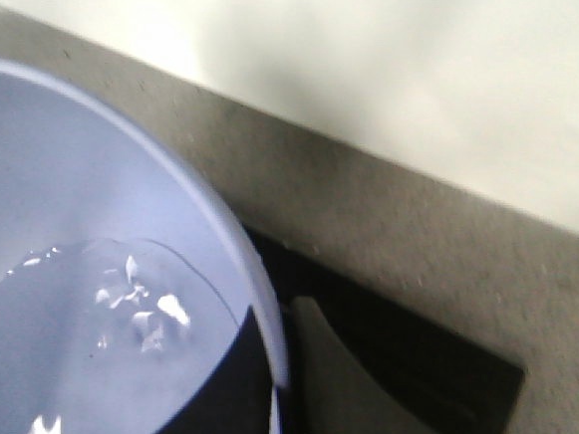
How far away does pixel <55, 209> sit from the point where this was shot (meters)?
Around 0.150 m.
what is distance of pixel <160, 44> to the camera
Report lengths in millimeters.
Depth: 411 mm.
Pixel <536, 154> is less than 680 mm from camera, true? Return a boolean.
true
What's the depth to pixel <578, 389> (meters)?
I'd say 0.308 m.
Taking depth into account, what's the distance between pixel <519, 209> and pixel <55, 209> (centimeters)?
Straight line: 32.6 cm.
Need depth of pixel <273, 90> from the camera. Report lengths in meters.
I'd say 0.393 m.
